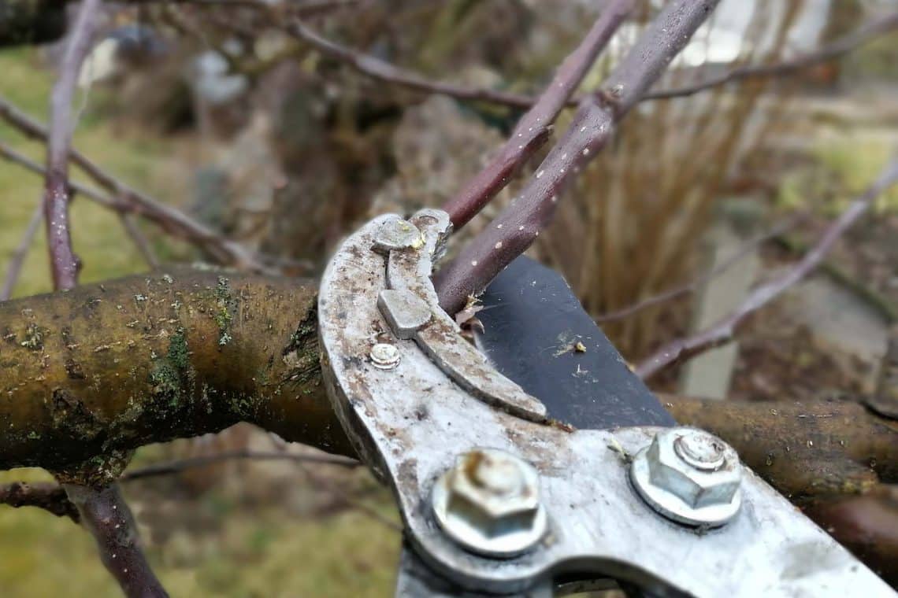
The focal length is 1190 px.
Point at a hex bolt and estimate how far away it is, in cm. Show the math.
Location: (491, 503)
Edges: (443, 474), (541, 537)
Size in the image = √((541 - 443)² + (537 - 474)²) = 117 px
True size ≈ 1.9 cm
Distance = focal length × true size / size in the image = 1190 × 1.9 / 117 = 19.3 cm
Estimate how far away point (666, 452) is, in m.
0.208
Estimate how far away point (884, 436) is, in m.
0.255
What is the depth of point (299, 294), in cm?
23.6
